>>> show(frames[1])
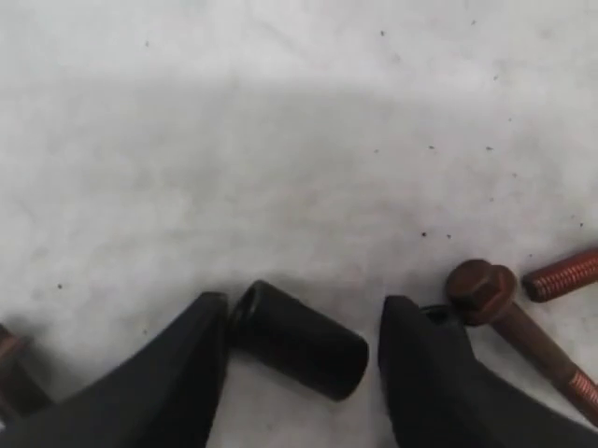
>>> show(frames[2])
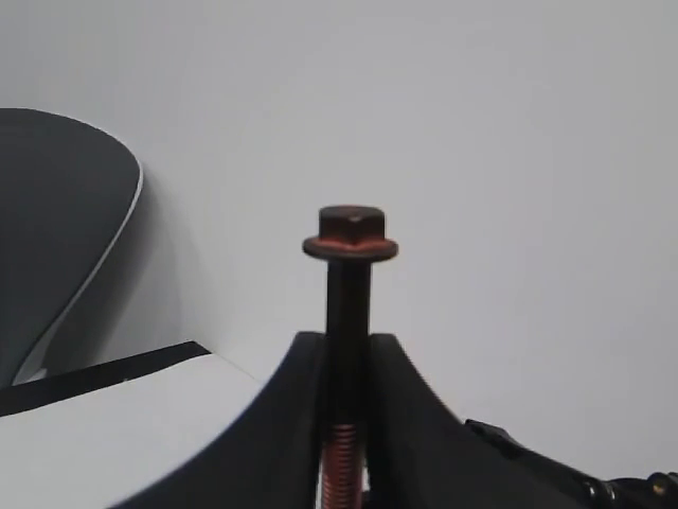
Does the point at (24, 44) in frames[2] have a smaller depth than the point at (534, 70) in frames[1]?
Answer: No.
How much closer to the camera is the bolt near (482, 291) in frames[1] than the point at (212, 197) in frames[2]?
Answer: 67.5 centimetres.
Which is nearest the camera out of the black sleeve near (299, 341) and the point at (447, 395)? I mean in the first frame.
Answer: The point at (447, 395).
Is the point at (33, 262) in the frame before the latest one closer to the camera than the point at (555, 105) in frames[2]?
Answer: Yes.
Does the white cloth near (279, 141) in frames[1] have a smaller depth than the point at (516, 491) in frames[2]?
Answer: No.
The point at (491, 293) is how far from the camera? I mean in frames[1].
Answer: 12.2 centimetres.
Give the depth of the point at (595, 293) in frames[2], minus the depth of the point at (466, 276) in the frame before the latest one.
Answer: 39.8 centimetres.
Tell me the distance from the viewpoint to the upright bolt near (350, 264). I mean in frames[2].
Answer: 10.4 centimetres.
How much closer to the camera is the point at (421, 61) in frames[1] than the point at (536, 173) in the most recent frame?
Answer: 41.4 centimetres.
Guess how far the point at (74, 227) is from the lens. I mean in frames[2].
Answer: 82.5 centimetres.
